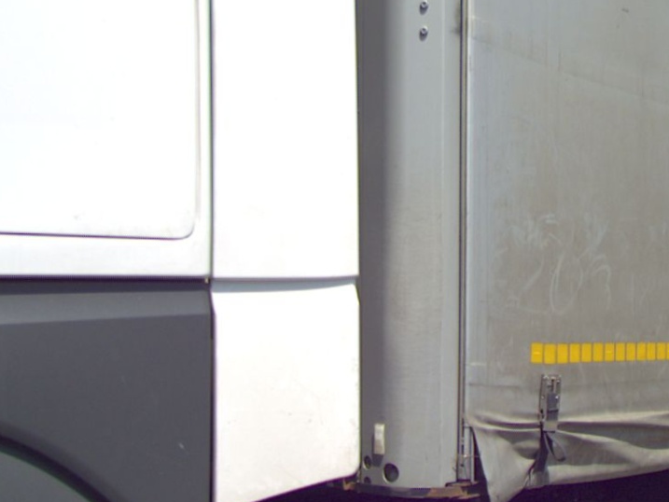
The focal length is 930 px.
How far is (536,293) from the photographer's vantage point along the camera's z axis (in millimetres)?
2271

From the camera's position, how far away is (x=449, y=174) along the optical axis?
202 centimetres

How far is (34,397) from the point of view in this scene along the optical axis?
1.53m

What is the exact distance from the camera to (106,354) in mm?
1638

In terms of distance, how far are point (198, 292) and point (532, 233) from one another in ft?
2.91

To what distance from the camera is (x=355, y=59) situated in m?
1.94

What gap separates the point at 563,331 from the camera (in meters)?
2.45

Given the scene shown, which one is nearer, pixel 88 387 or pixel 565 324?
pixel 88 387

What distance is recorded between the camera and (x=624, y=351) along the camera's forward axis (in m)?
2.55

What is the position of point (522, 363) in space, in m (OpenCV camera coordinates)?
(0.48, 0.27, 2.29)

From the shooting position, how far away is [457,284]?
241 cm

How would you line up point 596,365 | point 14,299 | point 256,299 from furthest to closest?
point 596,365 → point 256,299 → point 14,299

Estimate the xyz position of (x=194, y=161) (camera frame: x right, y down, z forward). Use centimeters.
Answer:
(-25, -15, 172)

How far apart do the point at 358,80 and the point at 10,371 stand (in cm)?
90

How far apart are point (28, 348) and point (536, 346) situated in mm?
1326

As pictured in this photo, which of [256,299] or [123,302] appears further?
[256,299]

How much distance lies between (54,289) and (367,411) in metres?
1.34

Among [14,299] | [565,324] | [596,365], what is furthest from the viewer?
[596,365]

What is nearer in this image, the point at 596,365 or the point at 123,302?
the point at 123,302

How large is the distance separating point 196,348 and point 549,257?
3.63 feet

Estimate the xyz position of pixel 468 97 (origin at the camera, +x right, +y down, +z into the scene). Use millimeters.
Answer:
(354, -383, 2459)

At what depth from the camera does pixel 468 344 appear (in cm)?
205

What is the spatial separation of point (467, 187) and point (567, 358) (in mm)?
669
